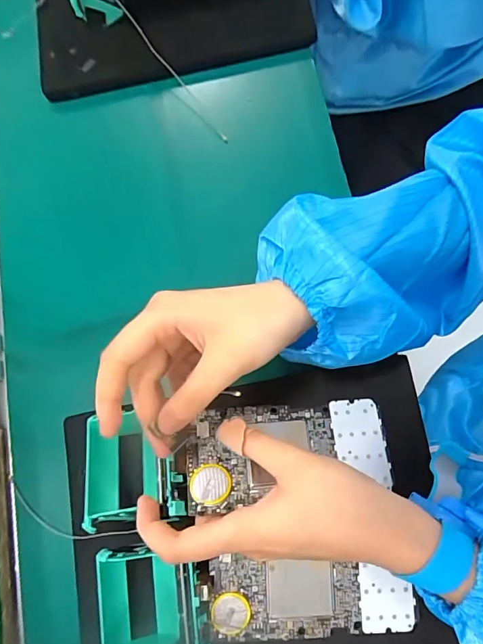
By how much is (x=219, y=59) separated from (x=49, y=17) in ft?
0.55

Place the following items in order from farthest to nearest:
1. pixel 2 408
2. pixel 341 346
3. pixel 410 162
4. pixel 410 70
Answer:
1. pixel 410 162
2. pixel 410 70
3. pixel 2 408
4. pixel 341 346

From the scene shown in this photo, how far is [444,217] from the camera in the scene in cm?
27.6

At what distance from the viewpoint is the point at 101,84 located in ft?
1.43

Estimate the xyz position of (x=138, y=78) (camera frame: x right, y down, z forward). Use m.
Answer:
(-0.085, -0.206, 0.438)

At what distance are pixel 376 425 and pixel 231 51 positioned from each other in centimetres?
35.7

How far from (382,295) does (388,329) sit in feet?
0.08

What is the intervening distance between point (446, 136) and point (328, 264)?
16.9 cm

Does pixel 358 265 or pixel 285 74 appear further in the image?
pixel 285 74

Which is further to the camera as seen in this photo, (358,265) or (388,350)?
(388,350)

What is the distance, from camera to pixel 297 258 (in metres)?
0.23

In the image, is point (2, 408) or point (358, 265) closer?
point (358, 265)

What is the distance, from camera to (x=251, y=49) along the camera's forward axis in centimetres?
42.6

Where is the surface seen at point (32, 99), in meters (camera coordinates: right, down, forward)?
(-0.179, -0.186, 0.445)

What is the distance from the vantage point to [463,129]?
30.2cm

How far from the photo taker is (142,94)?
1.424 ft

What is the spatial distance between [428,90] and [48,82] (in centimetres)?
40.4

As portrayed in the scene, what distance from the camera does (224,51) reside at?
16.84 inches

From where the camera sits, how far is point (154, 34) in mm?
424

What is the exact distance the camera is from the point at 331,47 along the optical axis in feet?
1.79

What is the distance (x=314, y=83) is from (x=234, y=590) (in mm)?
444

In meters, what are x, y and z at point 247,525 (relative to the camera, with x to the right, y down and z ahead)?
(0.003, 0.103, 0.189)

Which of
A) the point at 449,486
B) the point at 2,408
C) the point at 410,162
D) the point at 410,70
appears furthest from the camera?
the point at 410,162
